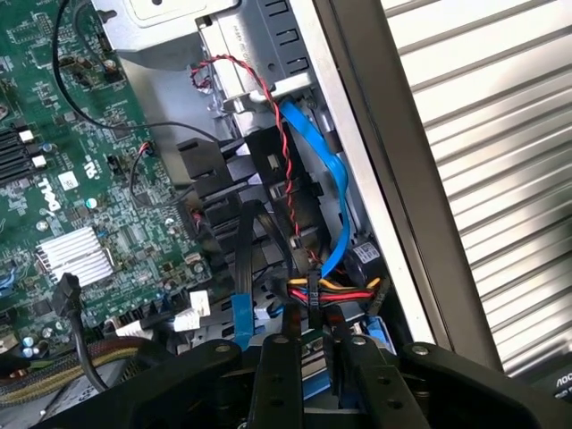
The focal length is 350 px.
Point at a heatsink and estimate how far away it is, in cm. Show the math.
Position in the image: (76, 253)
Endpoints: (48, 270), (102, 249)
Size in the image = √((102 − 48)² + (270 − 249)²) = 58 px
Physical size ≈ 4.4 cm
Distance = focal length × physical size ÷ size in the image = 350 × 4.4 ÷ 58 = 26.6 cm
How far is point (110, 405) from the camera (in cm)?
7.5
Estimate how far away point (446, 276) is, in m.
0.19
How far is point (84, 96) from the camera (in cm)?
28.5
